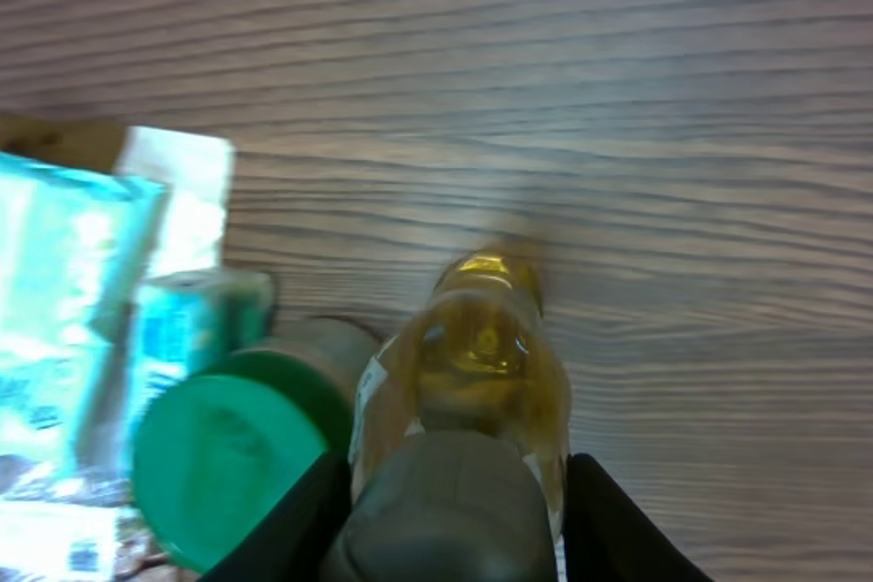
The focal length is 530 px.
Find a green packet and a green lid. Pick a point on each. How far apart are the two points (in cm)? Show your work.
Green packet: pixel (59, 223), depth ≈ 19.9 cm
Green lid: pixel (238, 429), depth ≈ 15.0 cm
Difference in the image plane ≈ 11.2 cm
Depth difference = 19.9 - 15.0 = 4.9 cm
Total distance = sqrt(difference in the image plane^2 + depth difference^2) = sqrt(11.2^2 + 4.9^2) = 12.2 cm
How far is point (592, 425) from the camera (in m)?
0.223
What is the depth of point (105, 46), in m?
0.224
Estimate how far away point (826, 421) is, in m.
0.211
